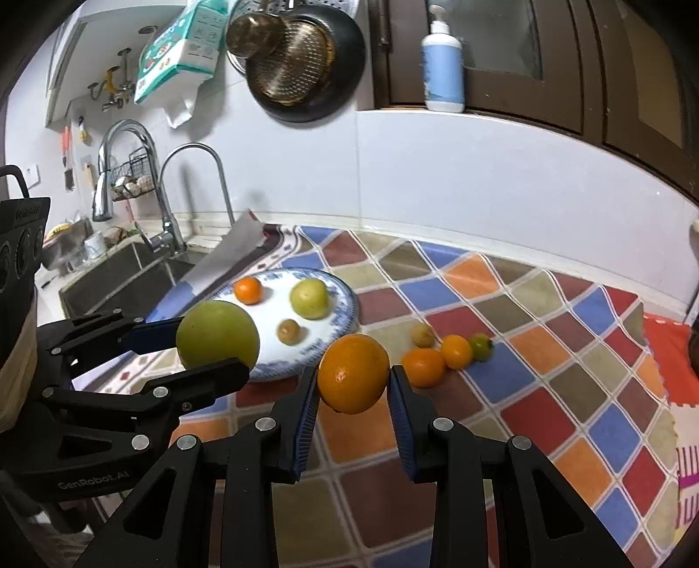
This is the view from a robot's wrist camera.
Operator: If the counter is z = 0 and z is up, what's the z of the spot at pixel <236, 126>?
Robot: Around 25.6 centimeters
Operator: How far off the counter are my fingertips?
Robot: Around 11.0 centimeters
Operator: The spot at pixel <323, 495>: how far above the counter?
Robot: Around 0.0 centimeters
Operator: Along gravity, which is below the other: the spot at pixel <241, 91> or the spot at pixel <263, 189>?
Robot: The spot at pixel <263, 189>
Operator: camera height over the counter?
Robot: Around 21.6 centimeters
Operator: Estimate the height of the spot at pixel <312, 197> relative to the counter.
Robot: Around 9.1 centimeters
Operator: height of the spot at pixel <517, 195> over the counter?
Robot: Around 13.9 centimeters
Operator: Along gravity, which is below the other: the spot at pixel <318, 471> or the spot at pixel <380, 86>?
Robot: The spot at pixel <318, 471>
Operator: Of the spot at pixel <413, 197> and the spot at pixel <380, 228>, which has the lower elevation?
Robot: The spot at pixel <380, 228>
